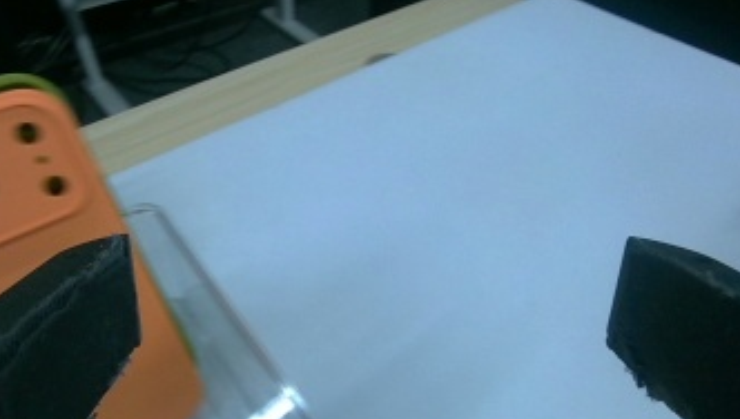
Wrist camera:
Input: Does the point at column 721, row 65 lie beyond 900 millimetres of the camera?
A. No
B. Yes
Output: A.
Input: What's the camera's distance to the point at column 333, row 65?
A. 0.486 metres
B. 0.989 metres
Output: A.
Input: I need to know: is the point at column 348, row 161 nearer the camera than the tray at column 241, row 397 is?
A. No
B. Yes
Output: A.
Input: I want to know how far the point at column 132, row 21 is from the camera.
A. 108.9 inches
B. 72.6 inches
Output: B.
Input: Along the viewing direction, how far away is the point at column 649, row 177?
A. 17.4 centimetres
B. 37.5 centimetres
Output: B.
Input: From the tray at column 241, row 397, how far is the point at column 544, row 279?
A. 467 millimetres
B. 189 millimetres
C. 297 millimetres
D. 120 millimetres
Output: B.
